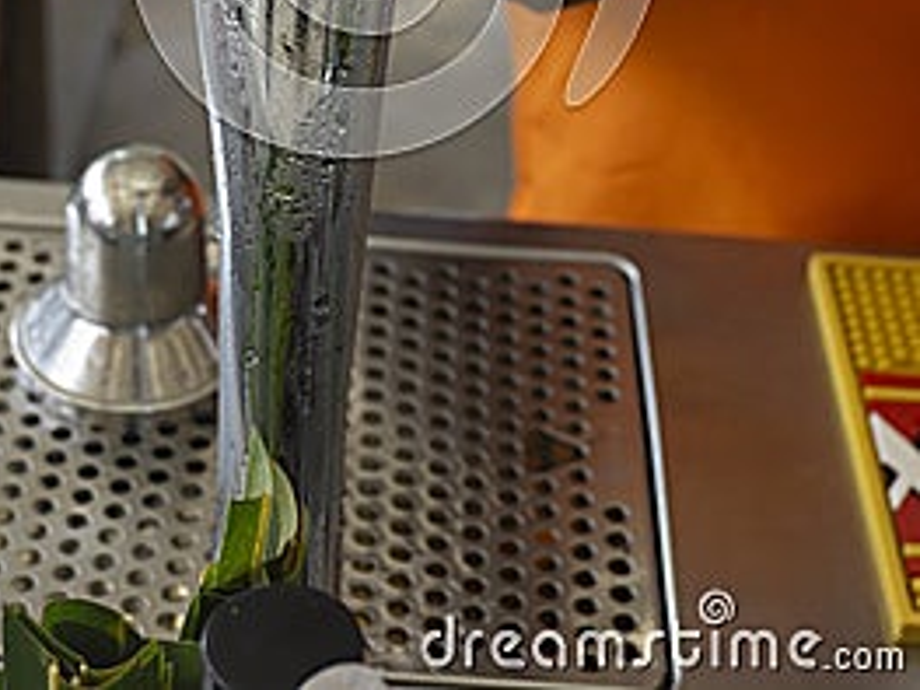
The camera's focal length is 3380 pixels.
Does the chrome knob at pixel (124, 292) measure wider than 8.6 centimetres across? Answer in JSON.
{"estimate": false}

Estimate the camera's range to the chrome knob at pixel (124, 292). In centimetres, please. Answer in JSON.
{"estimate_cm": 89.5}

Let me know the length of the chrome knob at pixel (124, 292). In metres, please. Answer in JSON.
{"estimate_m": 0.071}

